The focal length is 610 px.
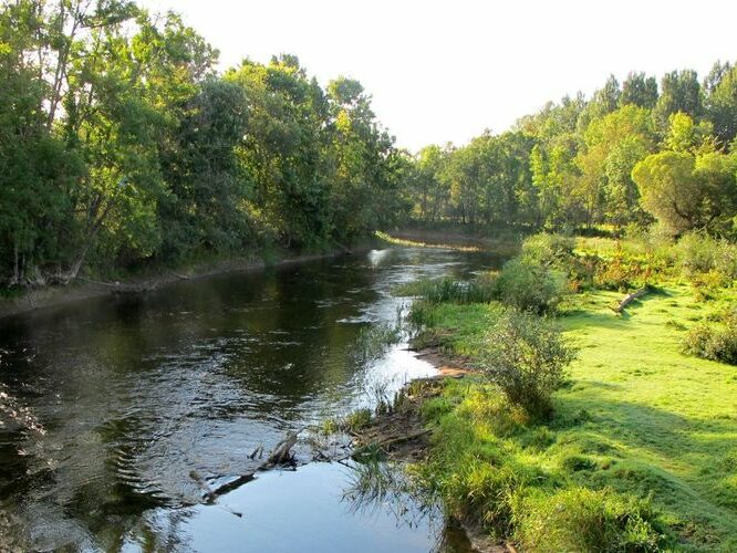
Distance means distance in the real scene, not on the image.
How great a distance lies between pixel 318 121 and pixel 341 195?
32.9ft

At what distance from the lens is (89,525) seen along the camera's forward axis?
11.3 m

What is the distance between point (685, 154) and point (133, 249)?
168 ft

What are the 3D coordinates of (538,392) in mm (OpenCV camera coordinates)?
(4051, 2758, 14508)

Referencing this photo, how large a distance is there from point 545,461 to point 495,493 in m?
1.32

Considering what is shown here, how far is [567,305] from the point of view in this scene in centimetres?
2962

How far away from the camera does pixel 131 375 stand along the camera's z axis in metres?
21.2

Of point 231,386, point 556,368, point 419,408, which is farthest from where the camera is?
point 231,386

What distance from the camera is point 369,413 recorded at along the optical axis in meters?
17.1

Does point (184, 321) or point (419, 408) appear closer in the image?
point (419, 408)

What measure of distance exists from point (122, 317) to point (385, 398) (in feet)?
61.2

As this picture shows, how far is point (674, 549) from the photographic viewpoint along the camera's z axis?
8.98 metres

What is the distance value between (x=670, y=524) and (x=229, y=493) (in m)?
8.48

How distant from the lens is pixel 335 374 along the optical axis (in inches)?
859

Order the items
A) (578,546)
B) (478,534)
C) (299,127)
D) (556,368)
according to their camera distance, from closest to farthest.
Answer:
(578,546)
(478,534)
(556,368)
(299,127)

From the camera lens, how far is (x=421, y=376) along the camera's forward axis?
69.5 ft

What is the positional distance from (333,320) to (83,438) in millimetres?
17051

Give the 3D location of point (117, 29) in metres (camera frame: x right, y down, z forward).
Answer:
(-14.20, -14.01, 34.47)

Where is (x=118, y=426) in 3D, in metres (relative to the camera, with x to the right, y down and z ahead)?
(-6.71, 4.03, 16.36)

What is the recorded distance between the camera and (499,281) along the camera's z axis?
34.5 meters

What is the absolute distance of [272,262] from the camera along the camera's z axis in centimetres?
5828

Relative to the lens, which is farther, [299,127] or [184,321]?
[299,127]

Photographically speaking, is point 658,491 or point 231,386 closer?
point 658,491
